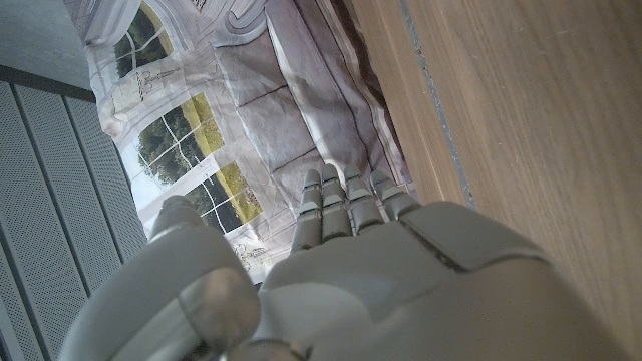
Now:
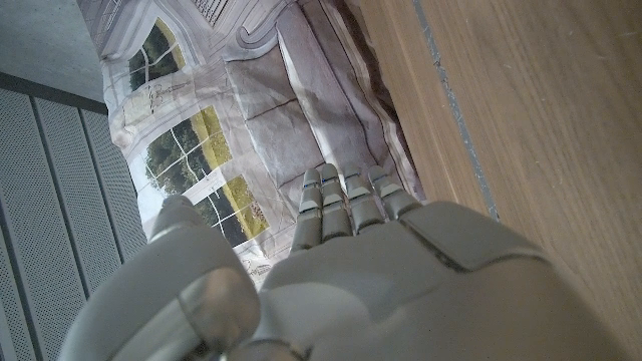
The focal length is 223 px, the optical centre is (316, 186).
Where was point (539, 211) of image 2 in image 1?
[501, 187]
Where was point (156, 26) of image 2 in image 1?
[141, 10]
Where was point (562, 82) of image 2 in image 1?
[516, 72]
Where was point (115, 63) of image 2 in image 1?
[100, 49]
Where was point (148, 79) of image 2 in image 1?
[136, 66]
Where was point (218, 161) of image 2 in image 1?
[211, 149]
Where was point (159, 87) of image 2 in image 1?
[148, 74]
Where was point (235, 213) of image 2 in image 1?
[229, 198]
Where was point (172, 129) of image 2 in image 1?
[163, 117]
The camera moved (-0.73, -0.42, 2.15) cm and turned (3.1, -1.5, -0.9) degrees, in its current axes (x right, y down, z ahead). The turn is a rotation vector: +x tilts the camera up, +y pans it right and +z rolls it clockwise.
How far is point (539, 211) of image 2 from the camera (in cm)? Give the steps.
Match in image 1: (501, 187)
Lens distortion: small
Without the rotation = (501, 187) rotated by (-3.1, 1.5, 0.9) degrees = (511, 202)
Shift in x = 511 − 539 = -28 px
Pixels from centre = 511 − 316 = 195 px
Depth = (focal length × move right − pixels from centre × move ahead) ÷ shift = (223 × (-0.73) − 195 × 2.15) ÷ (-28) = (-162.79 − 419.25) ÷ (-28) = -582.04 ÷ (-28) = 20.8 cm
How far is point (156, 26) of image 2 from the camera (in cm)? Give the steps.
Match in image 1: (141, 10)
Lens distortion: small, but non-square pixels can throw off triangulation
Estimated depth ≈ 69.3 cm
